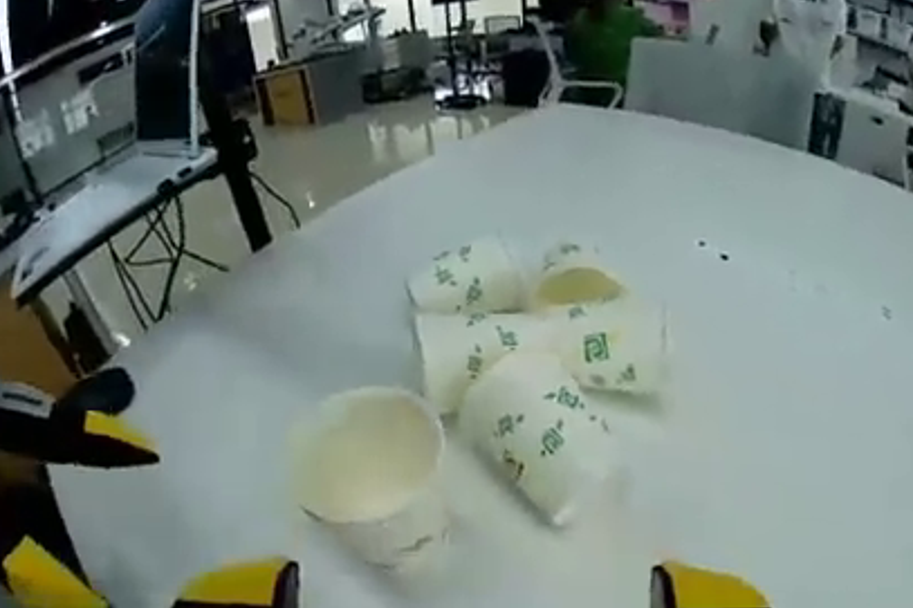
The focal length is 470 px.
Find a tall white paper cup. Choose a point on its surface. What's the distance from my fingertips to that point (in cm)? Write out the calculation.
Where the fingertips would meet: at (509, 528), depth ≈ 12.8 cm
Tall white paper cup: at (611, 342), depth ≈ 28.9 cm
Forward = object depth − fingertip depth = 28.9 − 12.8 = 16.1 cm
Right of the fingertips ≈ 7.8 cm
Down from the fingertips ≈ -5.2 cm
Total distance = √(forward² + right² + down²) = √(16.1² + 7.8² + (-5.2)²) = 18.6 cm
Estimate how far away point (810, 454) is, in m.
0.26
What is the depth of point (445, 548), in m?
0.25
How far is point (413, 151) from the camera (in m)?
3.00
